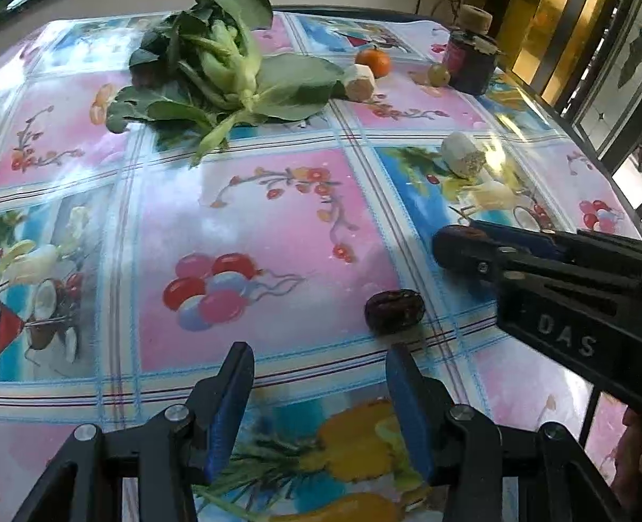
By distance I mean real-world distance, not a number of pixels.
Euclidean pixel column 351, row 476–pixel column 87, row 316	0.131 m
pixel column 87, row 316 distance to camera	0.121 m
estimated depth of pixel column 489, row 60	0.232 m
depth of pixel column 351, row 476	0.102 m
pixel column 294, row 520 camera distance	0.091 m
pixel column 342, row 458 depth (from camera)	0.106 m
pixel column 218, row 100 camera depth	0.196 m
